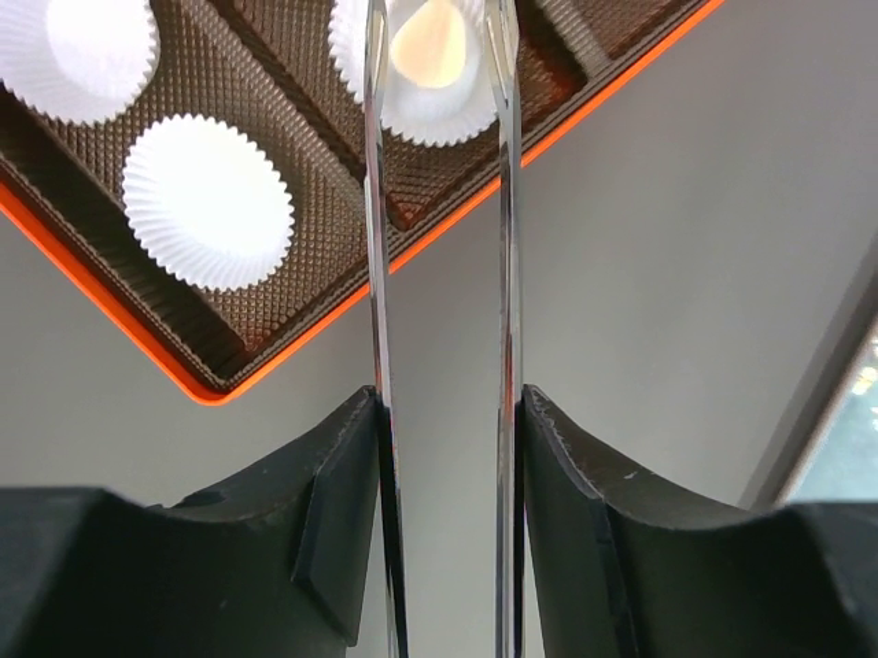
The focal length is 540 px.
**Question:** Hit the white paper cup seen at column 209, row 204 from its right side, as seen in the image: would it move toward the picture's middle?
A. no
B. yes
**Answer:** A.

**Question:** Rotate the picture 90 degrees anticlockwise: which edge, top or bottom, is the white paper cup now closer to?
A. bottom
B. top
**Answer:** A.

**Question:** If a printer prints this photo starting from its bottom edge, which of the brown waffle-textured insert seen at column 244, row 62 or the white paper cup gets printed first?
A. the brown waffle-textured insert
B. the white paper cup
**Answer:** B.

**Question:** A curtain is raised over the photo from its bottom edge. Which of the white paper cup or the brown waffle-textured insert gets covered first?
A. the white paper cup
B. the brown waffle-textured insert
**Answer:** A.

